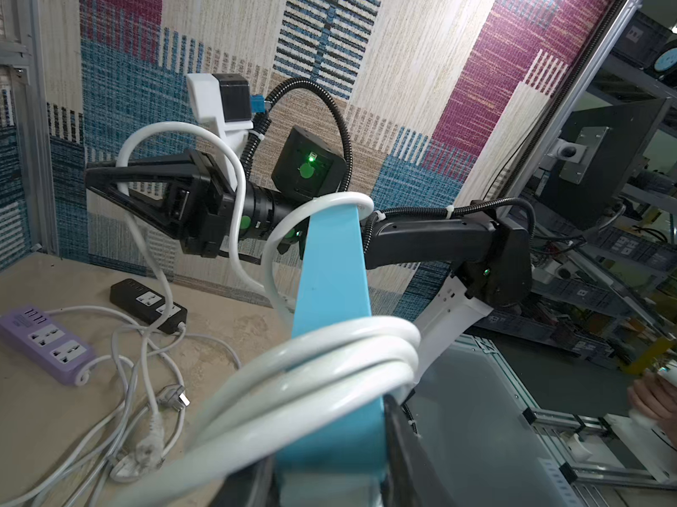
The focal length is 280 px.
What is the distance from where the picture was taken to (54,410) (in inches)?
15.96

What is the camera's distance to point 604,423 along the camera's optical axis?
2.672 ft

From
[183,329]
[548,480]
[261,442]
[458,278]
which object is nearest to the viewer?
[261,442]

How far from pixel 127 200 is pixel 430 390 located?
735 millimetres

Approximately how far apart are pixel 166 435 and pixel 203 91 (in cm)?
46.4

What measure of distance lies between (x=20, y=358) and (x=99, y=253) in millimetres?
293

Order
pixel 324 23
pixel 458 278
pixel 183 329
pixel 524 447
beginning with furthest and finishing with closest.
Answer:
1. pixel 524 447
2. pixel 183 329
3. pixel 324 23
4. pixel 458 278

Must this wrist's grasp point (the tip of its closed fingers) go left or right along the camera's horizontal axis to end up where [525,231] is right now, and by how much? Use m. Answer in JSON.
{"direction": "right", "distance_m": 0.243}

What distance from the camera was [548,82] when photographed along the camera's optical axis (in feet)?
2.055

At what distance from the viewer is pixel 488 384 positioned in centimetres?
82.4

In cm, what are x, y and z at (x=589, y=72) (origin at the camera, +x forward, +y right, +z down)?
(60.2, 52.7, -35.7)

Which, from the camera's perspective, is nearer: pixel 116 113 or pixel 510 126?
pixel 116 113

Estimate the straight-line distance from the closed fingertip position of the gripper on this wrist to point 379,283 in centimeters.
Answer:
72.5

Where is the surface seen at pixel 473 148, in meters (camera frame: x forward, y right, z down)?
(0.675, 0.318, -0.233)

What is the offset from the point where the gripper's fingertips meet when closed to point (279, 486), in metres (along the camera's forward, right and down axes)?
(-0.021, -0.014, 0.009)

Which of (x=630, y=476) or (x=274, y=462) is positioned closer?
(x=274, y=462)

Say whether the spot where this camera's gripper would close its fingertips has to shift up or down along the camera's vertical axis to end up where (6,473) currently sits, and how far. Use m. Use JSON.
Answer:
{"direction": "down", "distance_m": 0.202}

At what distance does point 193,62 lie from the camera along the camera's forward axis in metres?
0.515

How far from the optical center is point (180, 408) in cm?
46.8

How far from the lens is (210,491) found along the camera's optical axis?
1.311 ft

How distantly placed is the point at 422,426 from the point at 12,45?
1011 millimetres

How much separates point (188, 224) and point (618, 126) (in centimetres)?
81.0

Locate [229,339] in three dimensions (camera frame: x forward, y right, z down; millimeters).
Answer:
(616, -237, 175)

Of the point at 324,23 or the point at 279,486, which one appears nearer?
the point at 279,486

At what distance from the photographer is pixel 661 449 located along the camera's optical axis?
2.465ft

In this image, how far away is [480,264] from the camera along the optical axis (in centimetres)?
40.8

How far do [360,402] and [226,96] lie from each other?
24.5cm
